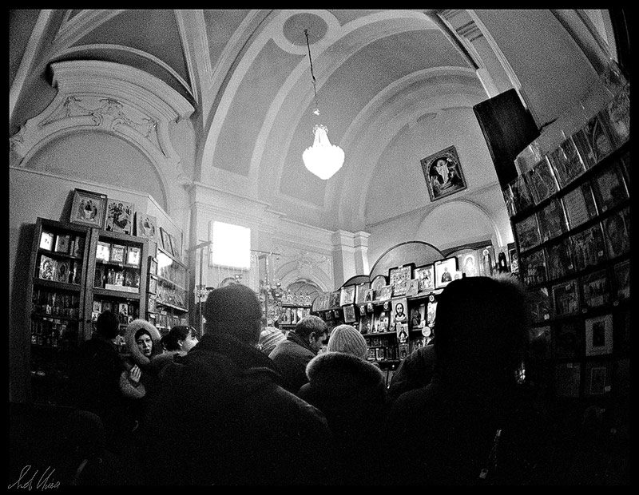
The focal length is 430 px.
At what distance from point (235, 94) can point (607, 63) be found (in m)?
6.68

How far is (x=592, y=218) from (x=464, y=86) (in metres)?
6.94

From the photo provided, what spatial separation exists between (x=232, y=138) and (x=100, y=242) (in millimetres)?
3849

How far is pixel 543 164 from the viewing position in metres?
2.69

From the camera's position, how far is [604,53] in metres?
2.40

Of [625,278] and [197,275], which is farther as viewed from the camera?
[197,275]

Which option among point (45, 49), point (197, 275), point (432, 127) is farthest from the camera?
point (432, 127)

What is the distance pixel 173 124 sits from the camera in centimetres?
781

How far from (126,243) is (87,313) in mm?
1008

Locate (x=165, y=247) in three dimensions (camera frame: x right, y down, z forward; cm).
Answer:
(-230, 1, 646)

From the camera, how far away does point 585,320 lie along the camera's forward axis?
2348 millimetres

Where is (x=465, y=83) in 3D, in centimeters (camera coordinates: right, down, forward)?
(282, -317, 837)

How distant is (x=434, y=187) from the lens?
9.46 m

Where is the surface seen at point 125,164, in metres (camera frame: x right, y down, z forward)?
(-3.11, -1.34, 6.92)

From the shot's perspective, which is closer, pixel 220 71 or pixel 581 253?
pixel 581 253

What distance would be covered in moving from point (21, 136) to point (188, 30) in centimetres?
301

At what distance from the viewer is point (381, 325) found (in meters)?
7.18

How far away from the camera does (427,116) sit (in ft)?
31.1

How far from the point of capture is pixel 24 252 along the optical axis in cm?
472

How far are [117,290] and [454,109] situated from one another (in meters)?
7.29

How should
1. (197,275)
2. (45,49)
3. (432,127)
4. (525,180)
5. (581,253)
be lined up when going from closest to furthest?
(581,253) → (525,180) → (45,49) → (197,275) → (432,127)

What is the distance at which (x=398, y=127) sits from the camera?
32.7ft

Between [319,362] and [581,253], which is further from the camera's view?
[581,253]
